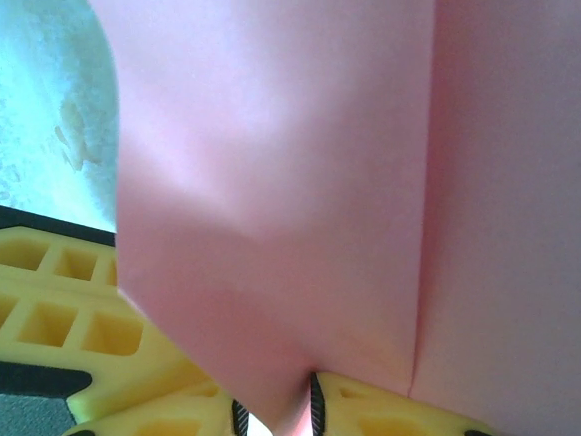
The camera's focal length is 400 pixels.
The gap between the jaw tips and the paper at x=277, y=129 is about 6.1 cm.
